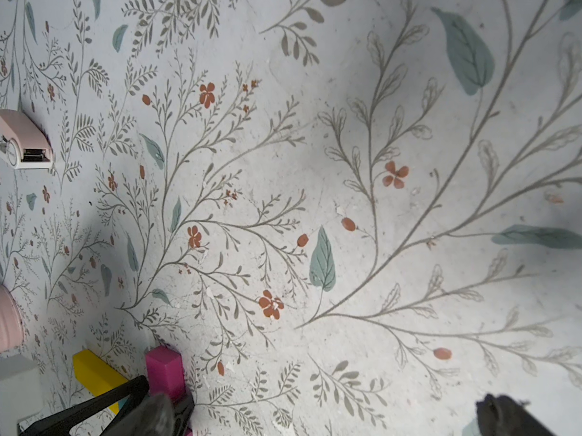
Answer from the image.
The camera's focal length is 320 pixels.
The depth at the point at <107, 370> is 0.358 m.
The depth at the point at <30, 57> is 0.345 m.
The depth at the point at <283, 412> is 0.211 m.
The depth at the point at <125, 281> is 0.310 m.
The depth at the point at <82, 196> is 0.332 m.
